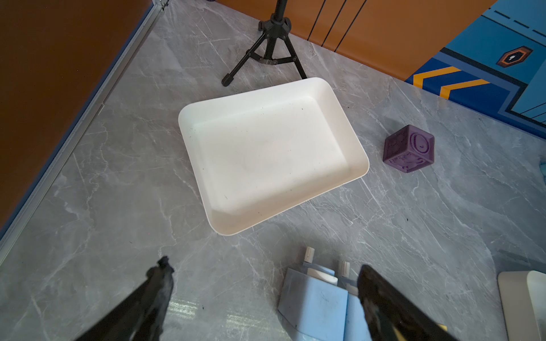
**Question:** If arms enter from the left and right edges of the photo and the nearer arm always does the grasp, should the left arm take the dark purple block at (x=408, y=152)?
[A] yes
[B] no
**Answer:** B

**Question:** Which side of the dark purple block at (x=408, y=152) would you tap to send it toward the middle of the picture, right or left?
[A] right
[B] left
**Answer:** A

